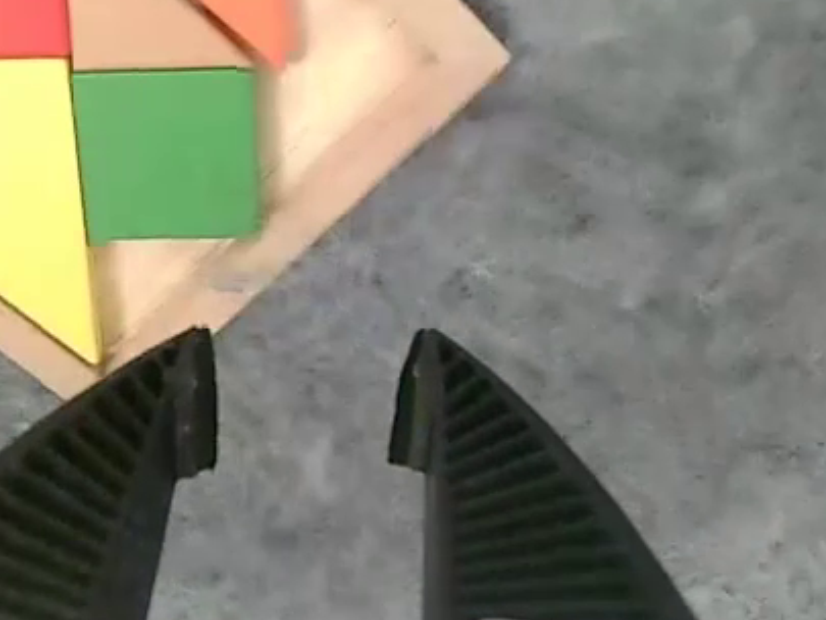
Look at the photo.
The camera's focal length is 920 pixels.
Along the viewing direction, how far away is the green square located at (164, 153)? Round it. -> roughly 18 centimetres
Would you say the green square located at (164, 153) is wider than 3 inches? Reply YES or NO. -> NO
